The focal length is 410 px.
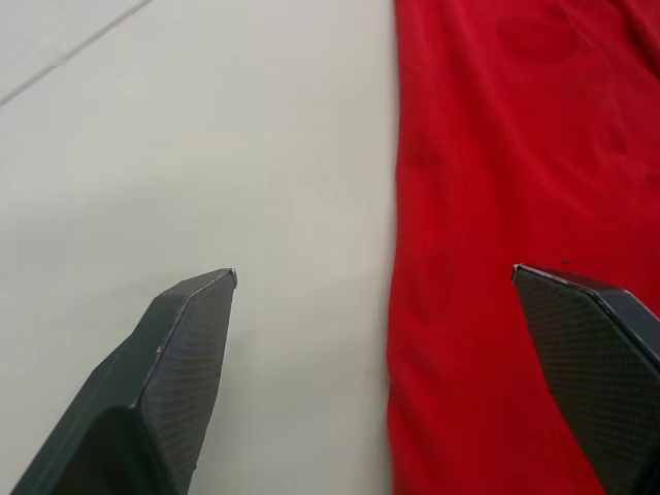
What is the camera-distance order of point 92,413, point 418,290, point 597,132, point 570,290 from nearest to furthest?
point 92,413
point 570,290
point 418,290
point 597,132

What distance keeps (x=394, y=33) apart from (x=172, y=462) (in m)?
0.222

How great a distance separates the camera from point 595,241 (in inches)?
5.84

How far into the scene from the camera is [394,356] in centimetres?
12.0

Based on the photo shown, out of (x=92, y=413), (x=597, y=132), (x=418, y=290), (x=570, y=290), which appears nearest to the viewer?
(x=92, y=413)

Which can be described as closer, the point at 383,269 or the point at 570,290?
the point at 570,290

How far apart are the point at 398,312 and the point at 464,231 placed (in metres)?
0.042

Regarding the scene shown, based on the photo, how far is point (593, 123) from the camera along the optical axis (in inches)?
7.38

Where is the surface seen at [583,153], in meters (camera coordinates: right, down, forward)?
(0.112, -0.042, 0.176)

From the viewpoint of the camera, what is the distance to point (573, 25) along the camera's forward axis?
8.88 inches

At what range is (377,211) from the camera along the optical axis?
14.9 cm

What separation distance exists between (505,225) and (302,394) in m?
0.096

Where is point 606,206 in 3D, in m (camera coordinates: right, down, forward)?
(0.110, -0.017, 0.158)

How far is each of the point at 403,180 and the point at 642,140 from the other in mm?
120

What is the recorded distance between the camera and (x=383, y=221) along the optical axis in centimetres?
14.6

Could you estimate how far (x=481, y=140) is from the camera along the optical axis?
17.2 centimetres

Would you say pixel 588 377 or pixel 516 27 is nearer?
pixel 588 377

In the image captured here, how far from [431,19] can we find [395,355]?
0.617ft

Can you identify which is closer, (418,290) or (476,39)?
(418,290)

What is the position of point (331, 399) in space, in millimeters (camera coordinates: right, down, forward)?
(1, 41, 111)

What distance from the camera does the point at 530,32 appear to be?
21.9cm

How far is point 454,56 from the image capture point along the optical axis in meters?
0.201
